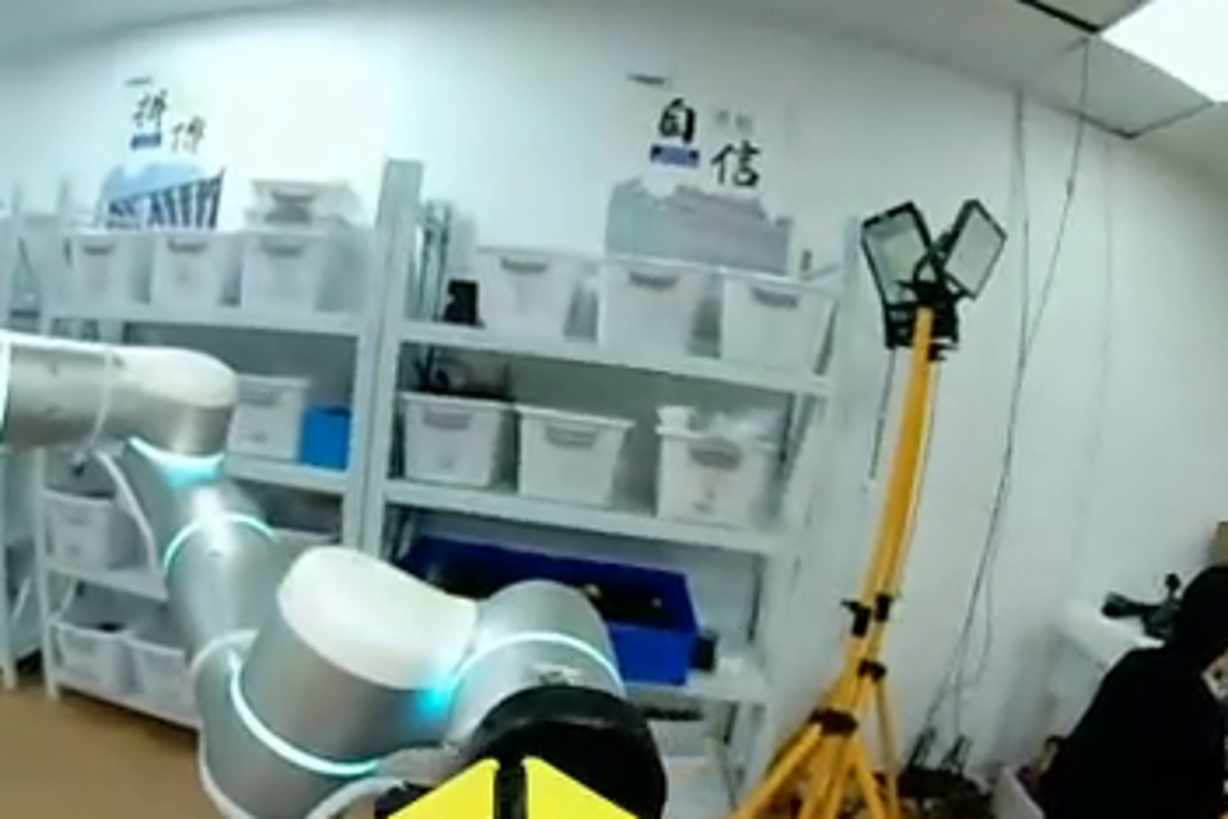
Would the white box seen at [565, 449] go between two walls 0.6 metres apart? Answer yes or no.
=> Yes
